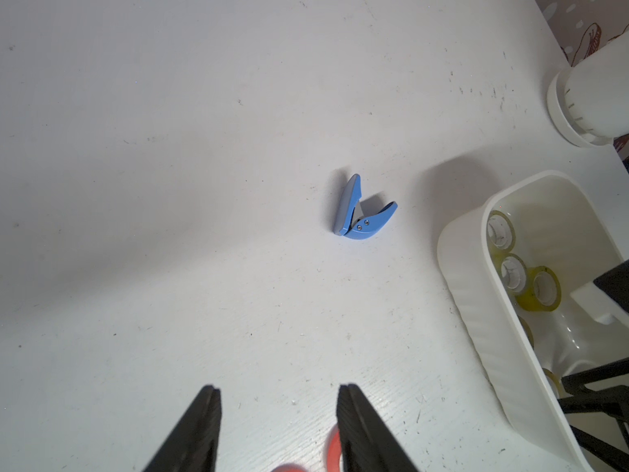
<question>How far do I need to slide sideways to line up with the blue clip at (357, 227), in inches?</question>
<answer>Right by 2.8in</answer>
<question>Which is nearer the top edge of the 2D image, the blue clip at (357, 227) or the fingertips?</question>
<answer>The blue clip at (357, 227)</answer>
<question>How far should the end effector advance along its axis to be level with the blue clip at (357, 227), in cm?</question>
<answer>Roughly 17.0cm</answer>
